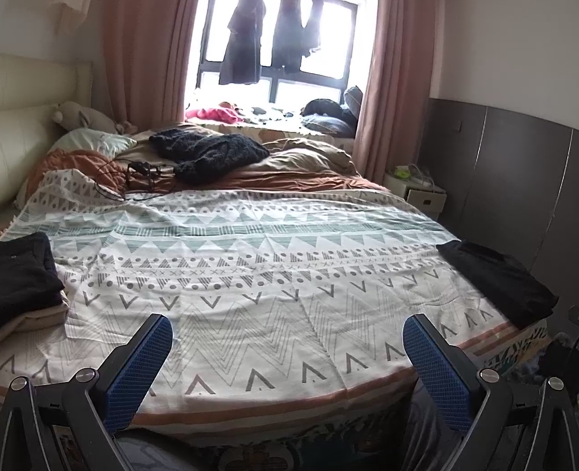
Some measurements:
1. Check whether the camera can see a bed. Format: JSON
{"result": true}
2. Straight-line distance, the point at (459, 199) to the point at (226, 30)? (in centimeters) A rough figure will do. Format: JSON
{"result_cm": 224}
